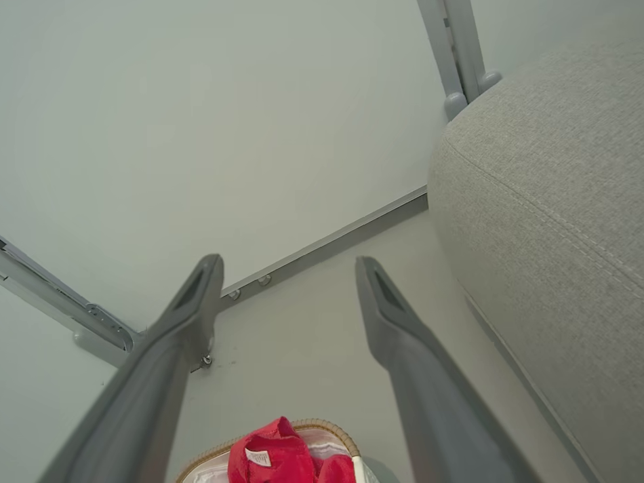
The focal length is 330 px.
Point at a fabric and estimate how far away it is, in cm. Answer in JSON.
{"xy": [571, 180], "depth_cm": 23.0}
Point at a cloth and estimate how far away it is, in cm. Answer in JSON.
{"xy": [269, 456], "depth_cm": 39.4}
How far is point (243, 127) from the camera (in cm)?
62.4
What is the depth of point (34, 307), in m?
0.687
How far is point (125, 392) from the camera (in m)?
0.065
